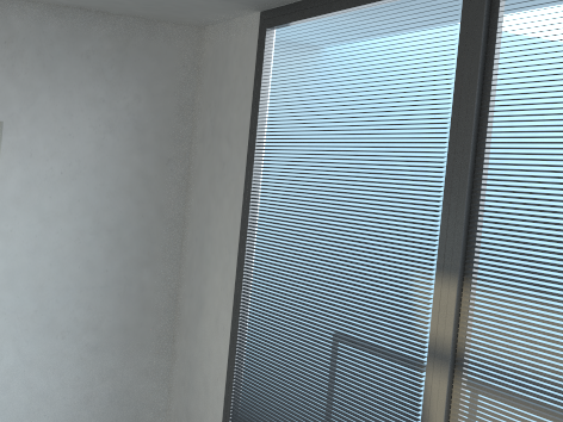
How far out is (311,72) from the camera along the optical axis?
5.09 metres

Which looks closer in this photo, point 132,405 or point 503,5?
point 503,5

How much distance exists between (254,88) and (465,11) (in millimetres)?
1922

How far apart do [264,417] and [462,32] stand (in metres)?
2.25

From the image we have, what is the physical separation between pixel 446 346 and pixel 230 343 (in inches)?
79.9

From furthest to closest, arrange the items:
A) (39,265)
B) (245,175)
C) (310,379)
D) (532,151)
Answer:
(39,265) > (245,175) > (310,379) > (532,151)

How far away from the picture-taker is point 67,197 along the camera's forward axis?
620 centimetres

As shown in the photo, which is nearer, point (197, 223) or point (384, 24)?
point (384, 24)

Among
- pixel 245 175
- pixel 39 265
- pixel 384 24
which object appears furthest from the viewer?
pixel 39 265

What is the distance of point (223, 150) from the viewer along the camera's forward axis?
6.00 m

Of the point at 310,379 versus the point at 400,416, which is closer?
the point at 400,416

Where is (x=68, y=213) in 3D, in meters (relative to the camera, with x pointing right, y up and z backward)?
(-1.26, -0.02, -6.21)

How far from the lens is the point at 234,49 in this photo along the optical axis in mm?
5968

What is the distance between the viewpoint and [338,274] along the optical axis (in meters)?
4.69

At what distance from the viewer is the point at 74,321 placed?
6.26m

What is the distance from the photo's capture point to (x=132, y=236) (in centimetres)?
638

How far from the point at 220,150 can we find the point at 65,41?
1.12 m

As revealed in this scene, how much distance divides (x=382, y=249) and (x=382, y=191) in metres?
0.24

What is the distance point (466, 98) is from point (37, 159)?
10.0 feet

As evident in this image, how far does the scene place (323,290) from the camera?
15.6 ft

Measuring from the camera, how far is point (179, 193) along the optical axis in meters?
6.49

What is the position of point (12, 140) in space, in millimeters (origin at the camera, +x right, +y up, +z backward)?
(-1546, 408, -6042)

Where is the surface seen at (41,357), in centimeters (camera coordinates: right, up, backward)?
(-142, -86, -619)
